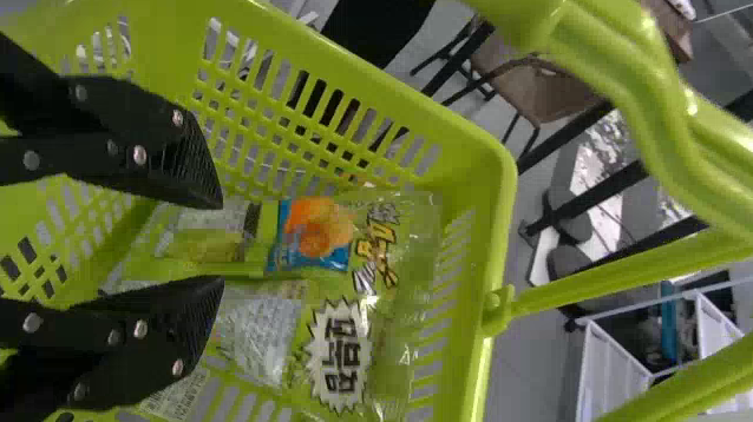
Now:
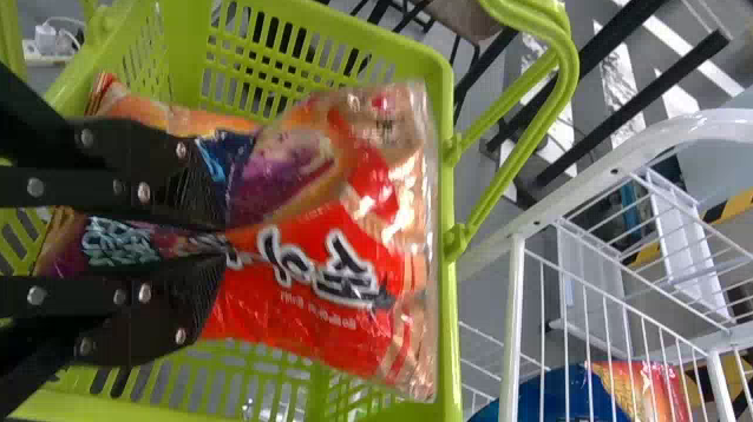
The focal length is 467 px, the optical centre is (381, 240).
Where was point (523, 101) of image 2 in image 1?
[573, 191]
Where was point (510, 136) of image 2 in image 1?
[554, 224]
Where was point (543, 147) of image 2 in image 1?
[586, 241]
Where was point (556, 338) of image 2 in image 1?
out of view
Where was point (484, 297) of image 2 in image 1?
[492, 395]
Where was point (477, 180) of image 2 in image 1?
[509, 264]
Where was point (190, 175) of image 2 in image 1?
on the gripper
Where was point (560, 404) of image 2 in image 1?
out of view
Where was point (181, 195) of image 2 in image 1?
on the gripper
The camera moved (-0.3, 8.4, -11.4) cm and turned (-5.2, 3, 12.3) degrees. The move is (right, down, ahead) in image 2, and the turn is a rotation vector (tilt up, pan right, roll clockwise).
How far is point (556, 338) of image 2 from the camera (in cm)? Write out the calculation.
In image 1: out of view, so can't triangulate
Depth ~ 176.9 cm
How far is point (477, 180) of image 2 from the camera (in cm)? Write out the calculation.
In image 1: (509, 264)
Lens distortion: small
Without the rotation = (509, 264) rotated by (5.2, -3, -12.3) degrees = (481, 197)
Parallax in y = 197 - 180 = 17 px
Pixels from centre = 197 - 240 = -43 px
Depth = (focal length * move down - pixels from centre * move ahead) / parallax = (467 * 8.4 - (-43) * (-11.4)) / 17 = (3922.8 - 490.2) / 17 = 3432.6 / 17 = 201.9 cm
